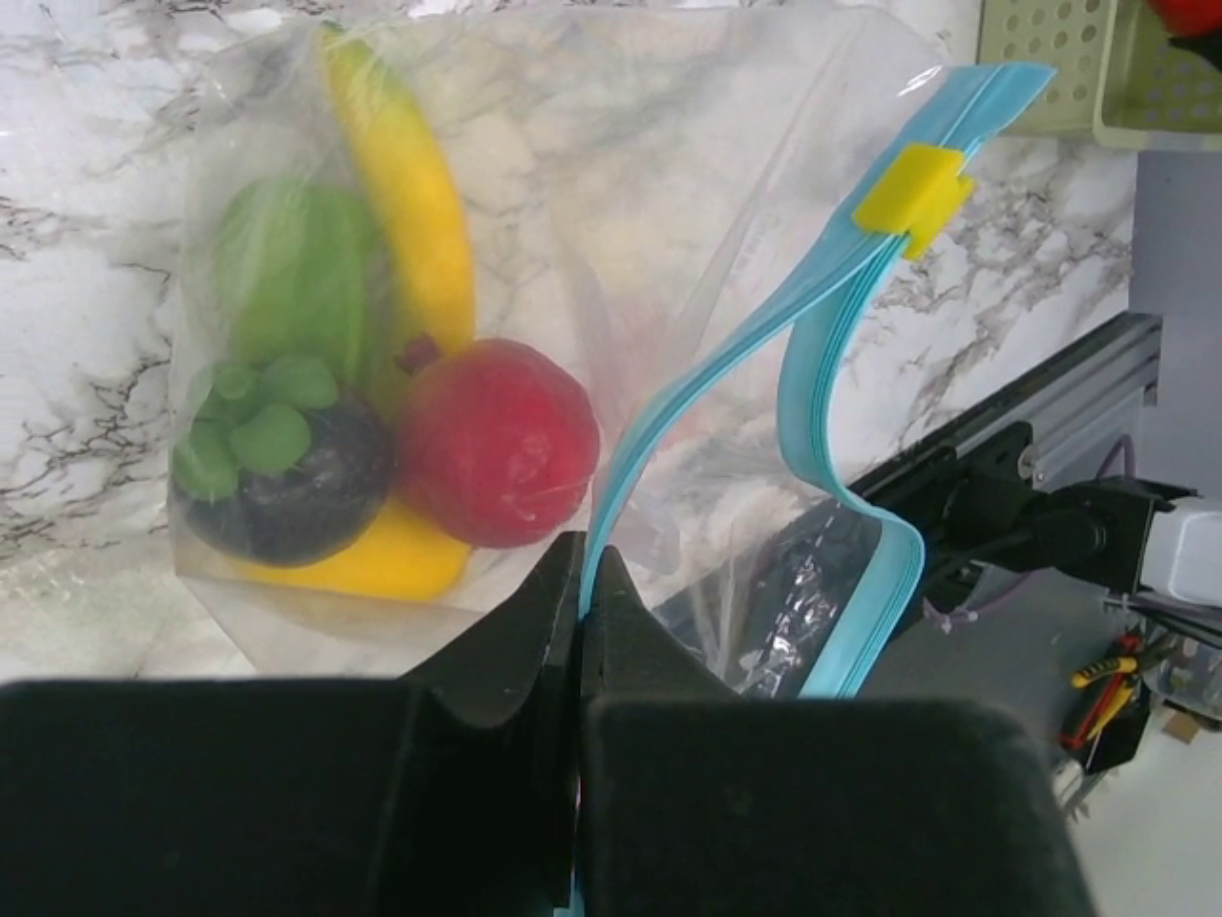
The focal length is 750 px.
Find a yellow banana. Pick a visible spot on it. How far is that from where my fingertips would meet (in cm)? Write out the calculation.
Where the fingertips would meet: pixel (584, 562), depth ≈ 14.9 cm
Yellow banana: pixel (396, 151), depth ≈ 29.1 cm
Forward = object depth - fingertip depth = 29.1 - 14.9 = 14.2 cm
Right of the fingertips ≈ -8.0 cm
Down from the fingertips ≈ -14.2 cm
Total distance = √(forward² + right² + down²) = √(14.2² + (-8.0)² + (-14.2)²) = 21.6 cm
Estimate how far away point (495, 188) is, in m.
0.325
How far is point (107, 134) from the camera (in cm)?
24.8
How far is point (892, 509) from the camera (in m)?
0.533
